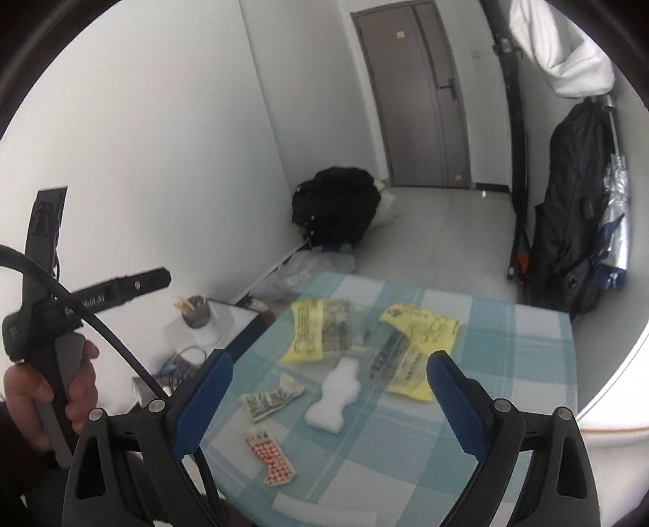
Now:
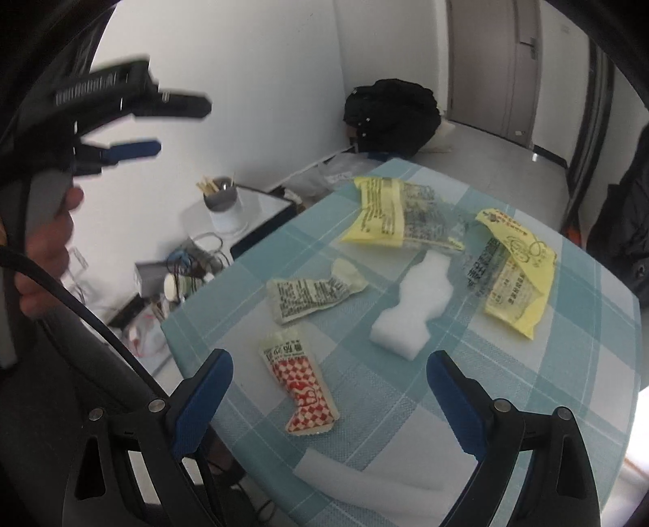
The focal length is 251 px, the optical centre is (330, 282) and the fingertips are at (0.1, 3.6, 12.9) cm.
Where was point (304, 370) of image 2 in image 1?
[270, 448]
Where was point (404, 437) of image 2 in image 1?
[339, 480]
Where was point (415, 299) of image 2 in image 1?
[331, 395]
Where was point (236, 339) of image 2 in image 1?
[227, 434]
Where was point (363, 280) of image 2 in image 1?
[300, 386]
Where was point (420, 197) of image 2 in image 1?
[338, 311]
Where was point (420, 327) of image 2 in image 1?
[337, 413]
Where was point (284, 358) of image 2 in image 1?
[257, 443]
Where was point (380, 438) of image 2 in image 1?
[324, 483]
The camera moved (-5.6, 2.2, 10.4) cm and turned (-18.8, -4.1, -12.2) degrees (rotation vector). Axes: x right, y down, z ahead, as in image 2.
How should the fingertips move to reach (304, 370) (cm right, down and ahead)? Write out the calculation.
Match in image 1: (270, 448)
Lens distortion: too large to triangulate
Depth ≈ 16.2 cm
Right of the camera ≈ -1.8 cm
Down from the camera ≈ 6.0 cm
Offset = (right, down, depth) - fingertips = (-1.8, 6.0, 16.2) - (0.1, 3.6, 12.9) = (-1.9, 2.4, 3.3) cm
Between the fingers? no
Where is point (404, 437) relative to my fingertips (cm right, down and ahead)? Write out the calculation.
Match in image 1: (339, 480)
Lens distortion: too large to triangulate
Depth ≈ 13.0 cm
Right of the camera ≈ 4.6 cm
Down from the camera ≈ 9.7 cm
Offset = (right, down, depth) - fingertips = (4.6, 9.7, 13.0) - (0.1, 3.6, 12.9) = (4.5, 6.1, 0.1) cm
Between the fingers? no
